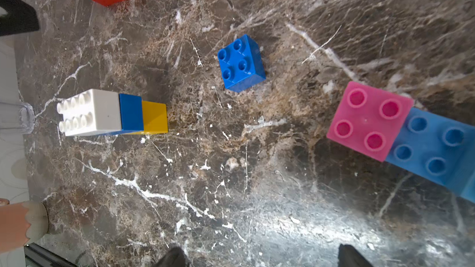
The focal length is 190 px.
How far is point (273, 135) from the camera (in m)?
0.170
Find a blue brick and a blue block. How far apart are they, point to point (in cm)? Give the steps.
Blue brick: pixel (433, 140), depth: about 10.4 cm
Blue block: pixel (240, 63), depth: about 15.4 cm
Offset in the image plane: about 12.5 cm
Depth offset = 15.4 - 10.4 = 5.0 cm
Distance = sqrt(offset in the image plane^2 + depth offset^2) = sqrt(12.5^2 + 5.0^2) = 13.5 cm
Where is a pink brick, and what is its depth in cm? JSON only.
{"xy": [372, 111], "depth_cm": 10.0}
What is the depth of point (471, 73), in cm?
11.1
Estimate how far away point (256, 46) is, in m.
0.167
